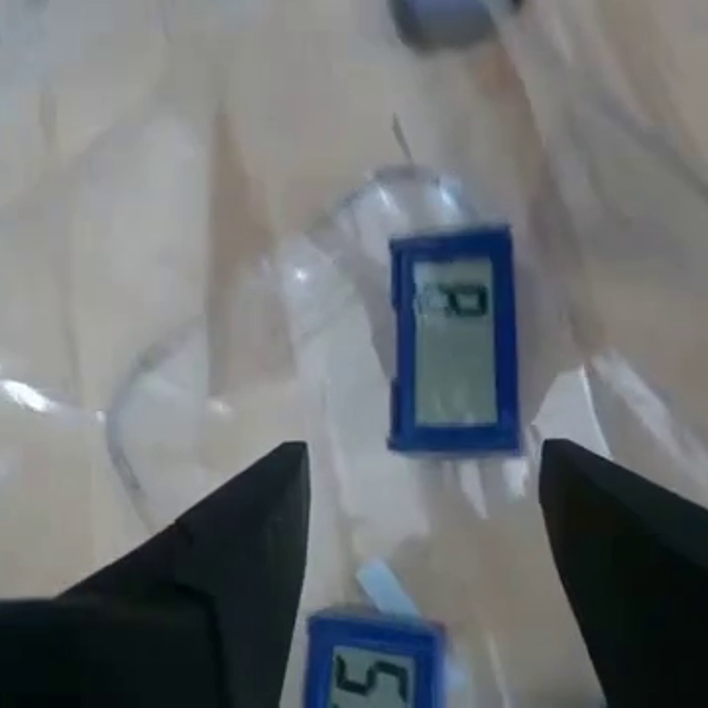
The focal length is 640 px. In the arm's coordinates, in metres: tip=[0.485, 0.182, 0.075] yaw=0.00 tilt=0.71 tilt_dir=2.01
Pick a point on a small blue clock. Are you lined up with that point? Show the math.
Small blue clock: at (374, 651)
Going straight down, the gripper lands at: (506, 489)
Gap right in the image ≈ -0.032 m
Gap up in the image ≈ -0.041 m
Image right, in the arm's axes = (cos(yaw), sin(yaw)) = (cos(0.00), sin(0.00)) = (1.000, 0.000)
Image up, in the arm's axes = (-sin(yaw), cos(yaw)) = (0.000, 1.000)
Move = gap right × image right + gap up × image up = -0.032 × (1.000, 0.000) + (-0.041) × (0.000, 1.000) = (-0.032, -0.041) m
Target = tip + move = (0.485, 0.182) + (-0.032, -0.041) = (0.453, 0.141) m
Length of the move = √((-0.032)² + (-0.041)²) = 0.052 m
Lined up (within 0.02 m)? 0.052 ≥ 0.02, so no
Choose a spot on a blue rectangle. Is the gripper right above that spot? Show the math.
Blue rectangle: at (484, 242)
Going straight down, the gripper lands at: (506, 489)
Gap right in the image ≈ 0.000 m
Gap up in the image ≈ 0.065 m
Image right, in the arm's axes = (cos(yaw), sin(yaw)) = (cos(0.00), sin(0.00)) = (1.000, 0.000)
Image up, in the arm's axes = (-sin(yaw), cos(yaw)) = (0.000, 1.000)
Move = gap right × image right + gap up × image up = 0.000 × (1.000, 0.000) + 0.065 × (0.000, 1.000) = (0.000, 0.065) m
Target = tip + move = (0.485, 0.182) + (0.000, 0.065) = (0.485, 0.247) m
Length of the move = √(0.000² + 0.065²) = 0.065 m
Lined up (within 0.02 m)? 0.065 ≥ 0.02, so no
